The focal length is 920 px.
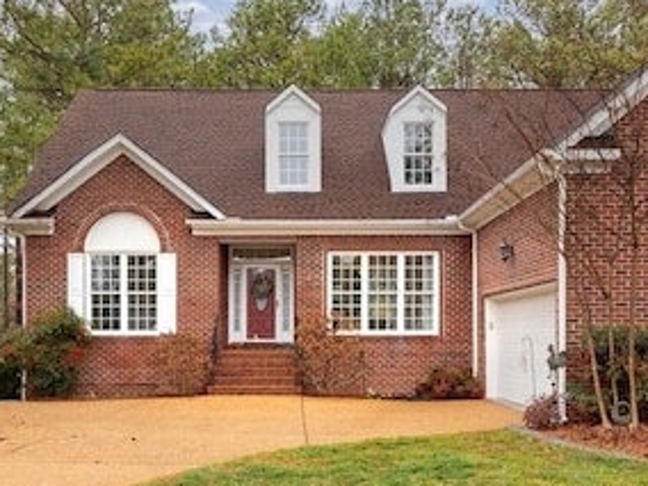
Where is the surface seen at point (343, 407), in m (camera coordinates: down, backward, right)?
(2.76, -15.84, 0.37)

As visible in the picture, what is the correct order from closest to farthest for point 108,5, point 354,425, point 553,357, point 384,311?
1. point 553,357
2. point 354,425
3. point 384,311
4. point 108,5

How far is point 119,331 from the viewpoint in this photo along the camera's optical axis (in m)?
18.6

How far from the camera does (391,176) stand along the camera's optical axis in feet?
62.8

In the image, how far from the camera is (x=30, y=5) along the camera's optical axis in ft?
41.7

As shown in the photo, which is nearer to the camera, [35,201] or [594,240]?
[594,240]

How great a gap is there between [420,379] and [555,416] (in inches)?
267

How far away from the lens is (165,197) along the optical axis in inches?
735

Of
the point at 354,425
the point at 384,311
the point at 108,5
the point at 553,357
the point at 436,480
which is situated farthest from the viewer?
the point at 108,5

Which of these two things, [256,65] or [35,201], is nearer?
[35,201]

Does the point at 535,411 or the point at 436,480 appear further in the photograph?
the point at 535,411

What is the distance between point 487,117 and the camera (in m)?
20.3

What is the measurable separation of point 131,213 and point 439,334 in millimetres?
6448

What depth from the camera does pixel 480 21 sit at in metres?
37.3

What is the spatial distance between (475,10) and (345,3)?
5.43 m

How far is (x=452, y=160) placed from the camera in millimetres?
19176

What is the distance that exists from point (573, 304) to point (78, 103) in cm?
1448

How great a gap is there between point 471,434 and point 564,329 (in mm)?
1780

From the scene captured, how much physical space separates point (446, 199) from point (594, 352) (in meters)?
8.30

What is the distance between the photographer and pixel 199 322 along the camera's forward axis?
18605 mm

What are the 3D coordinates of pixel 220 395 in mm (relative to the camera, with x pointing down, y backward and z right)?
(2846, -17981, -1875)

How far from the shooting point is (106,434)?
1276 centimetres

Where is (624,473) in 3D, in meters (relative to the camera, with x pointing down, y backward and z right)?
(2.08, -8.10, 2.70)
